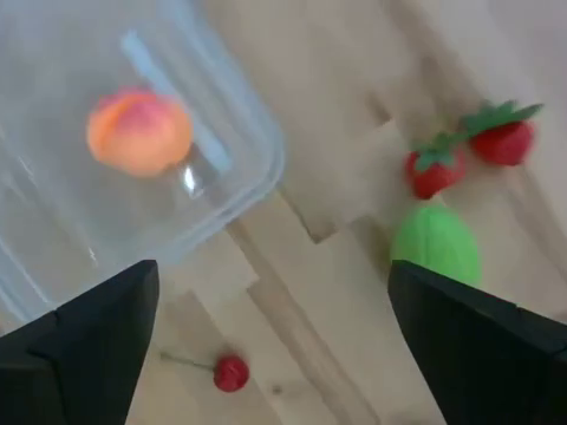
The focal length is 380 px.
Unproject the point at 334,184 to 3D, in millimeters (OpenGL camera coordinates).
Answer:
(34, 19, -262)

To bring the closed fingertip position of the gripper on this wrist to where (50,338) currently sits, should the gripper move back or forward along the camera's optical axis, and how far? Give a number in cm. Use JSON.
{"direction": "back", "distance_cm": 5.1}

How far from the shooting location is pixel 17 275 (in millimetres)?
254

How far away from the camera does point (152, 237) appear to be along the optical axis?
0.258 meters

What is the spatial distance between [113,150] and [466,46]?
0.757ft

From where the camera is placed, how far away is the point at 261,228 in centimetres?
26.2

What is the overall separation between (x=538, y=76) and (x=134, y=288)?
0.287m

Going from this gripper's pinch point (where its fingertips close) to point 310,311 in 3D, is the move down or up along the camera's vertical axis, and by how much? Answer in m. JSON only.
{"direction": "down", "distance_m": 0.050}

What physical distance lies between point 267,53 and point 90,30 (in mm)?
120

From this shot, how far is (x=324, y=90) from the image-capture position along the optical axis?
10.09 inches

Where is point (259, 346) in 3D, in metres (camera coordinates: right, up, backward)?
(-0.017, -0.094, -0.268)

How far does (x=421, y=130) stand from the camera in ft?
0.857

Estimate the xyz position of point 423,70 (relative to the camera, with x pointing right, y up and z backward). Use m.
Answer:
(0.091, 0.093, -0.258)

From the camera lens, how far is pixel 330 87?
10.09 inches

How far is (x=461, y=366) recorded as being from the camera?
8.2cm

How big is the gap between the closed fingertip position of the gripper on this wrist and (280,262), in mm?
155

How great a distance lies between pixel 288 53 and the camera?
0.831 ft

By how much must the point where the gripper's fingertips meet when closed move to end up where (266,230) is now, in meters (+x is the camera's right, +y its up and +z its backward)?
(-0.013, 0.006, -0.152)

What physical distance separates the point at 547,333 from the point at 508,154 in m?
0.202

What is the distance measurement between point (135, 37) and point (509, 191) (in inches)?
10.61

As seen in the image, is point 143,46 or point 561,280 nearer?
point 143,46

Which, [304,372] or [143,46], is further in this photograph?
[304,372]

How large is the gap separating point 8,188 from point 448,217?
287mm

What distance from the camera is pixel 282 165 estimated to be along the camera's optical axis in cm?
25.9
